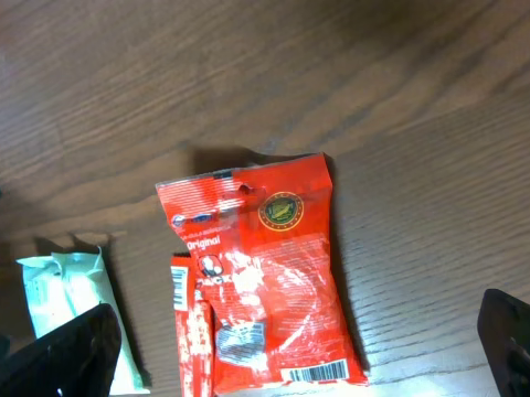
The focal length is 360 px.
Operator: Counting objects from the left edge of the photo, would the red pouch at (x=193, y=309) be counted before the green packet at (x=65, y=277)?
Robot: No.
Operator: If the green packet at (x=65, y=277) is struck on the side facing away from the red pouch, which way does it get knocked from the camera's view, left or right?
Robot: Right.
